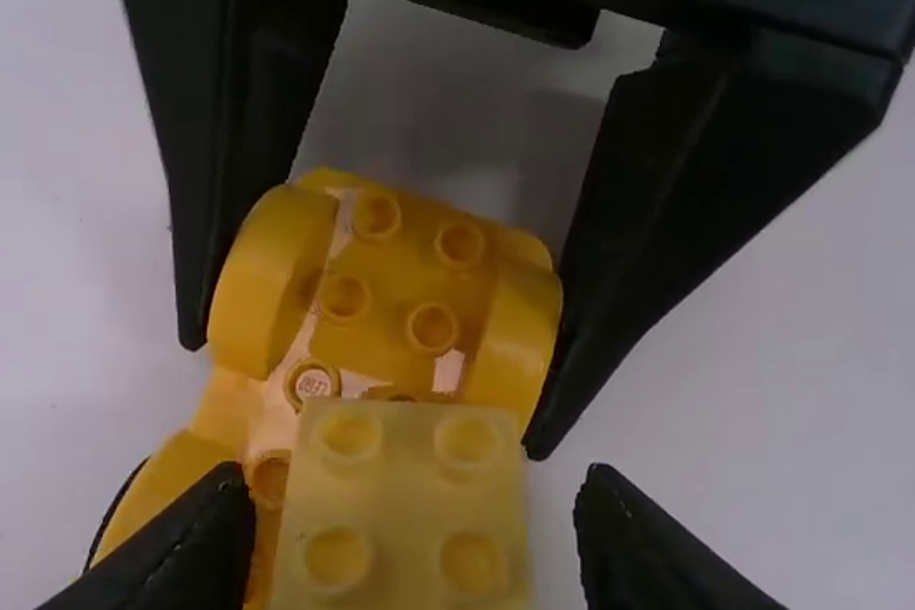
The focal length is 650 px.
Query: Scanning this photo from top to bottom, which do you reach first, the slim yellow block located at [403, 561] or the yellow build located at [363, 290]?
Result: the yellow build
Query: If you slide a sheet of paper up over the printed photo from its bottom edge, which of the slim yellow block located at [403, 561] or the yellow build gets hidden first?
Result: the slim yellow block
